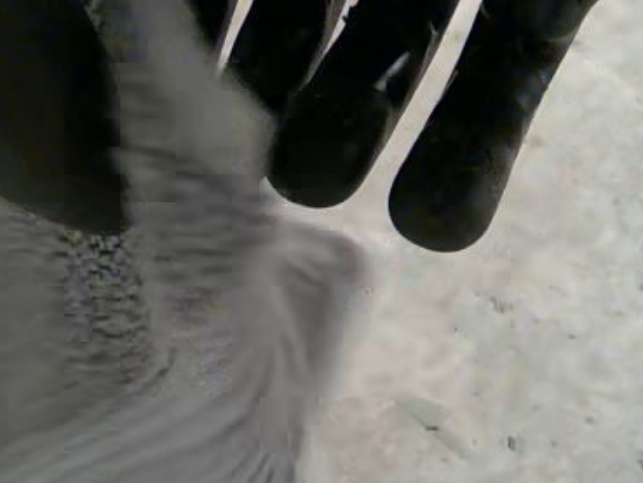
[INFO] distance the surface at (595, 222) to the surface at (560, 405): 174 mm.
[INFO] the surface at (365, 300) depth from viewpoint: 591 mm.
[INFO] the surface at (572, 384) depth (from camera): 595 mm.
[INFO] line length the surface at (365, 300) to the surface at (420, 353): 62 mm.
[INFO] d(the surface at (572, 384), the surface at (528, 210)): 157 mm.
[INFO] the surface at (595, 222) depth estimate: 657 mm.
